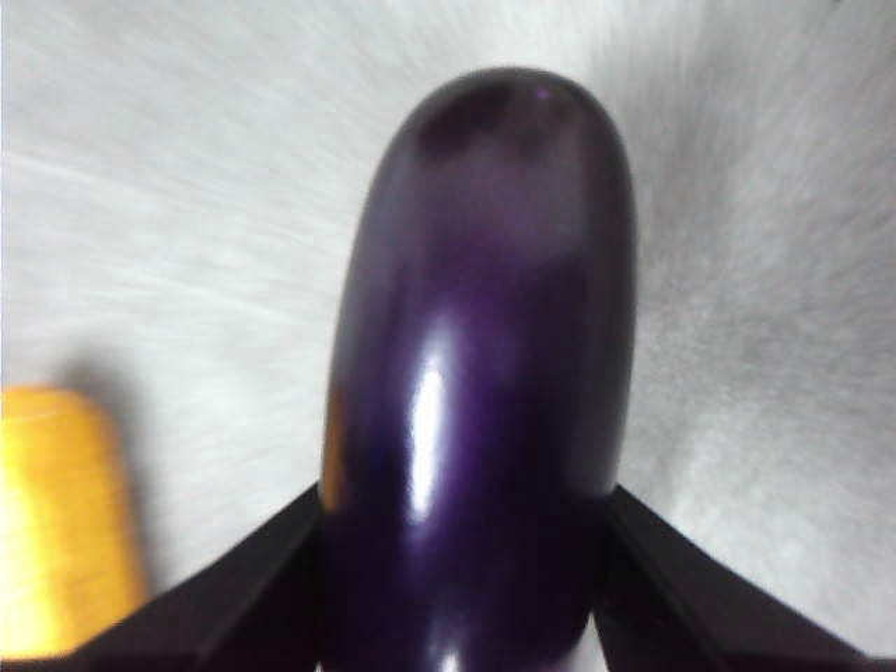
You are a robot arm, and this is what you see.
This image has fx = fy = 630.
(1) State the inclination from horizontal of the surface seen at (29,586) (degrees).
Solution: 30°.
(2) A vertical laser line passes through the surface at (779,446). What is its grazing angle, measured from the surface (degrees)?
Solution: 90°.
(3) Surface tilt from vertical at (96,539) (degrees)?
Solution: 9°.
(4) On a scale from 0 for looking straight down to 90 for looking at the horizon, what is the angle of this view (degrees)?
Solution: 16°.
